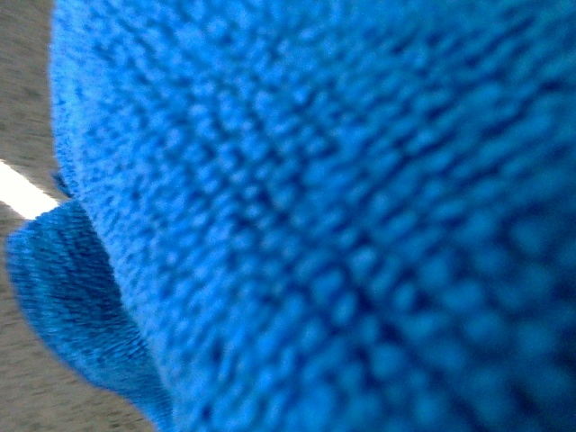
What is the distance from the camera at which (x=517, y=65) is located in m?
0.035

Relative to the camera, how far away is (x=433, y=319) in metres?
0.053

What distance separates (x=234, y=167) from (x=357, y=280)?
30mm

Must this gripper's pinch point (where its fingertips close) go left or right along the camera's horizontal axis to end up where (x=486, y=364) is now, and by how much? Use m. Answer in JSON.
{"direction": "right", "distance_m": 0.021}

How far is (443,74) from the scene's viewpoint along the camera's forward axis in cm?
3.9

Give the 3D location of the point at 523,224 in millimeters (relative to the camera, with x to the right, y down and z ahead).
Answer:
(24, 0, 36)

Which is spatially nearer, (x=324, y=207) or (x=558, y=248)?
(x=558, y=248)

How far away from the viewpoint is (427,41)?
0.118 feet

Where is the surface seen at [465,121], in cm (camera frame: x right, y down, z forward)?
(2.8, -1.6, 5.7)

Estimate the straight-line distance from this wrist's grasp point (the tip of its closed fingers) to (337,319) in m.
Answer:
0.045

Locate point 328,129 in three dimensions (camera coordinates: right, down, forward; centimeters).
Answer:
(0.7, -1.6, 6.3)

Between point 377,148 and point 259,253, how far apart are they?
0.027 metres

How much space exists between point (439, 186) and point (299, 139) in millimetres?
25

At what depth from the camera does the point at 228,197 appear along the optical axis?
6.4 centimetres

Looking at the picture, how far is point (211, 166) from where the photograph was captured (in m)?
0.067

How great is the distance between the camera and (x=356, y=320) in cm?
5.5

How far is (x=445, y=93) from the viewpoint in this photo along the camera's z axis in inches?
1.92

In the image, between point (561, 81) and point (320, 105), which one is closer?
point (561, 81)

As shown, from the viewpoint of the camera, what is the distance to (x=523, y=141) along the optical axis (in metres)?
0.050

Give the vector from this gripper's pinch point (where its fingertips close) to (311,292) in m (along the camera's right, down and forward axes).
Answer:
(-0.004, -0.011, -0.043)

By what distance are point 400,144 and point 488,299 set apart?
2.8 centimetres

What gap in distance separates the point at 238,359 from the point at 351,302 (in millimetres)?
20

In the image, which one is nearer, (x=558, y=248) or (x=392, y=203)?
(x=558, y=248)
